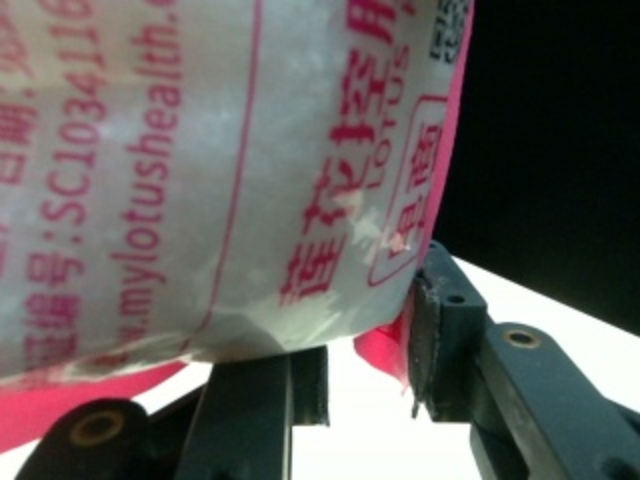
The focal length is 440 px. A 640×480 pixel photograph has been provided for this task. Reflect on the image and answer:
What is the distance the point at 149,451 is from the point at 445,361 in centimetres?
4.9

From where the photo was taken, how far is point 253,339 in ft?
0.213

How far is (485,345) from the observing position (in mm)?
73

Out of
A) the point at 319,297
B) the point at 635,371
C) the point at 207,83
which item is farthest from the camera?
the point at 635,371

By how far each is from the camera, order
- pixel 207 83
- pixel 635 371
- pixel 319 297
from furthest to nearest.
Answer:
pixel 635 371 > pixel 319 297 > pixel 207 83

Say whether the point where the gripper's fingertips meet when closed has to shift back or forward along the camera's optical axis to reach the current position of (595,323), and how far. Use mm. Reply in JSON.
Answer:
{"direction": "forward", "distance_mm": 166}

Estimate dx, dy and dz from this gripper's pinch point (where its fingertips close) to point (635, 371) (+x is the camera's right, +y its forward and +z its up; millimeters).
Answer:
(168, 129, -67)

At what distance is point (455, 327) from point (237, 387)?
0.038 meters

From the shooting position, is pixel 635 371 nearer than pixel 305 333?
No

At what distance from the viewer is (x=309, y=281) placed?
63 mm

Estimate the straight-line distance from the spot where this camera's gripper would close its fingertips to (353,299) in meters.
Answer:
0.044

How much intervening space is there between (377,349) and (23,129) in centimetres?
7.4

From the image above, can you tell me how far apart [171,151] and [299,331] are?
3.5 cm

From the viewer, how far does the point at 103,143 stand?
0.144 feet

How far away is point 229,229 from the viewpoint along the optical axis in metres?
0.052

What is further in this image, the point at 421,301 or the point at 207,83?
the point at 421,301

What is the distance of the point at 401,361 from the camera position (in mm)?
89

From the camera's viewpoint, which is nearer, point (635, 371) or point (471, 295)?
point (471, 295)

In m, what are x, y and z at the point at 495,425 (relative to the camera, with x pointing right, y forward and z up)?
(0.029, 0.071, -0.031)

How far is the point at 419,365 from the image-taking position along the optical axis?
0.265ft

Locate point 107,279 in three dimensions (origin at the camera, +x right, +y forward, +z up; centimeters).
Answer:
(-2.4, 5.0, -0.4)

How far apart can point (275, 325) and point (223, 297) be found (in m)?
0.011

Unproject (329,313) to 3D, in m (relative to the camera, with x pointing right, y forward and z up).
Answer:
(0.001, 0.069, -0.012)

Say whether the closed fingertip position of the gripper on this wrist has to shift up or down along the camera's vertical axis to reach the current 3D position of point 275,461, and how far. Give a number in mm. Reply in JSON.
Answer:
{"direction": "down", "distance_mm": 18}

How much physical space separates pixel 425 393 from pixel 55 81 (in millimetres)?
73

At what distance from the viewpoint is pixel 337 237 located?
0.061 metres

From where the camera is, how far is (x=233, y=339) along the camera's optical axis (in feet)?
0.209
